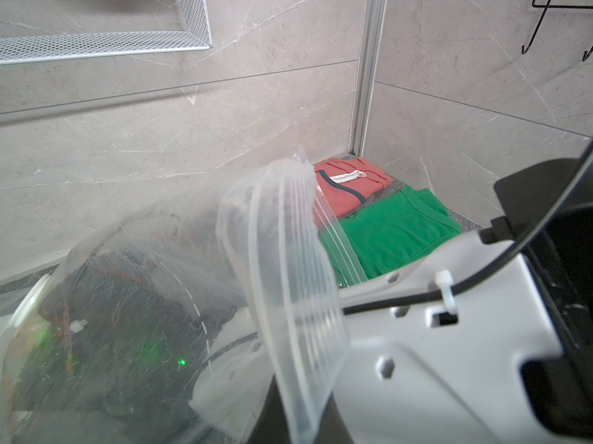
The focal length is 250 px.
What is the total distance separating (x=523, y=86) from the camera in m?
0.43

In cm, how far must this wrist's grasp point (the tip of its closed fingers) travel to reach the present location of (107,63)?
48.6

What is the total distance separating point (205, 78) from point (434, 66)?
19.11 inches

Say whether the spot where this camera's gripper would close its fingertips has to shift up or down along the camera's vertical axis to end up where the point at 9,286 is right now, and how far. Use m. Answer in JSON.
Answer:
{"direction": "down", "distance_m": 0.049}

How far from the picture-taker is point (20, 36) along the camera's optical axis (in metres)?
0.31

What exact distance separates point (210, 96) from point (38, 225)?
1.178 ft

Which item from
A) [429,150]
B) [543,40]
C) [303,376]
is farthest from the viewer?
[429,150]

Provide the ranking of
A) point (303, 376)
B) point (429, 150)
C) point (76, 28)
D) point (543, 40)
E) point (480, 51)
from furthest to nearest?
point (429, 150) → point (480, 51) → point (543, 40) → point (76, 28) → point (303, 376)

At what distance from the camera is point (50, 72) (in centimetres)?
34.5

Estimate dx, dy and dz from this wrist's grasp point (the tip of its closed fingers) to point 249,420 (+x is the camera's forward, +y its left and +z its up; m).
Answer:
(0.030, 0.025, -0.045)

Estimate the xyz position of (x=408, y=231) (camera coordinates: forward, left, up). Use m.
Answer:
(0.487, -0.221, -0.017)

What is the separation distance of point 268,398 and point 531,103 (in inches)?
24.40

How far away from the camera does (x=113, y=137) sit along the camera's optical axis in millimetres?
425

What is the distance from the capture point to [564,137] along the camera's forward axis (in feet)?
1.38

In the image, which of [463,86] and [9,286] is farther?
[463,86]

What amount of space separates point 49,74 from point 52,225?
22.9 centimetres

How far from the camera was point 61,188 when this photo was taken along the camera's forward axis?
1.366 feet

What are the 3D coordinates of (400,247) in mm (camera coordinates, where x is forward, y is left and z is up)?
(459, -192, -44)

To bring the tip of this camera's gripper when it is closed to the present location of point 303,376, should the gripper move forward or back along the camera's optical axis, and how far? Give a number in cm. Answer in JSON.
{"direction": "back", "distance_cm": 2.4}

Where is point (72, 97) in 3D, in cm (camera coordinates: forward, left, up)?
(37.1, 33.6, 17.5)

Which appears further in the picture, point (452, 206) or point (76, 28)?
point (452, 206)

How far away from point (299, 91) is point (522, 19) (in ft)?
1.39

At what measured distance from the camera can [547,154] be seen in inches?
17.53

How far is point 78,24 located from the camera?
0.33 meters

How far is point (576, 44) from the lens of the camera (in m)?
0.37

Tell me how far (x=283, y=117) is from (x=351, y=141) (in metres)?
0.27

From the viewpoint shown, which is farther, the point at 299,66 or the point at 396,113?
the point at 396,113
